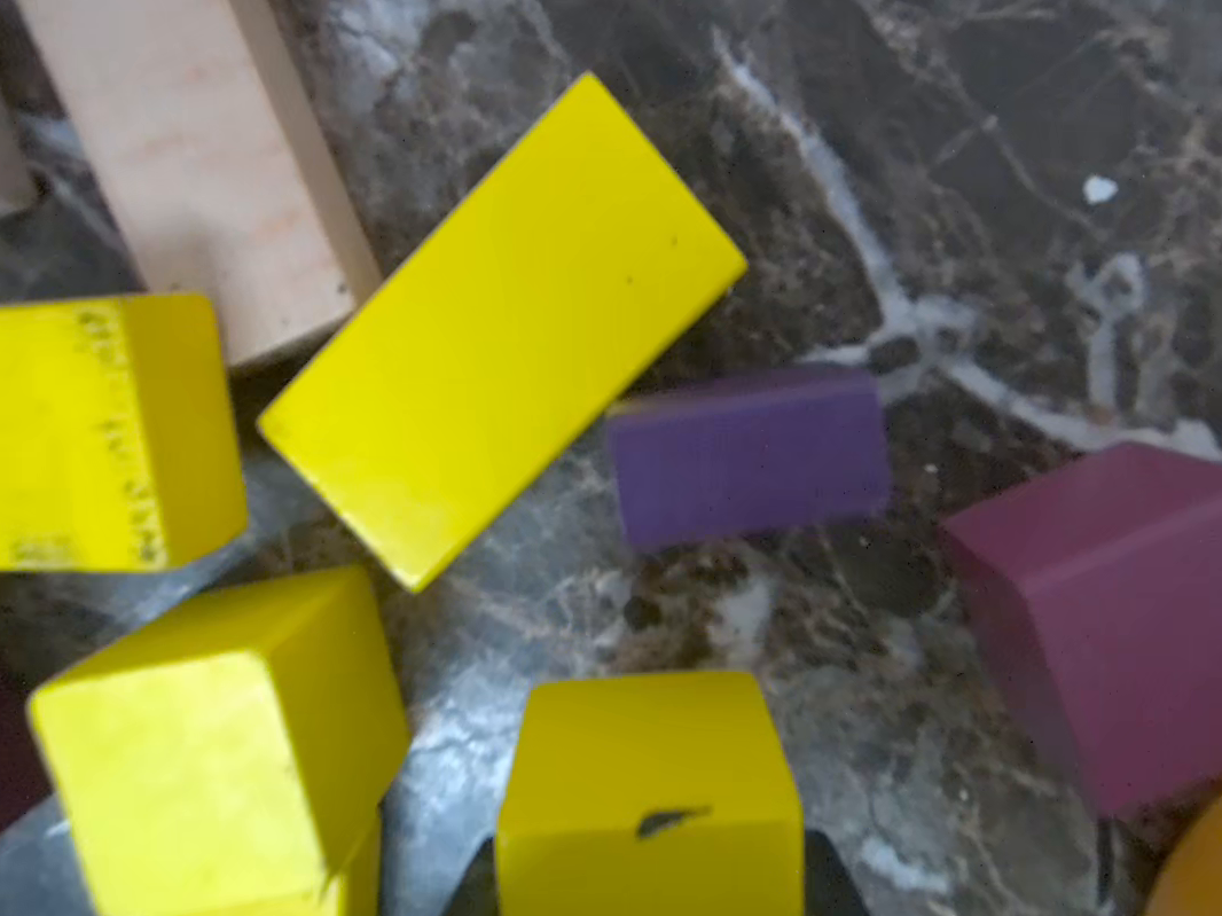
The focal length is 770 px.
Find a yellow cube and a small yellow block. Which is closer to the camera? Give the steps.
Yellow cube: at (655, 817), depth ≈ 7.4 cm
Small yellow block: at (579, 258), depth ≈ 9.7 cm
Comparison: 7.4 < 9.7
Closer: yellow cube
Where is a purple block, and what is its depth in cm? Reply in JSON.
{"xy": [1129, 569], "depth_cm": 8.6}
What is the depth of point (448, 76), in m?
0.11
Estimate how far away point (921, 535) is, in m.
0.12
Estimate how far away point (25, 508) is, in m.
0.09
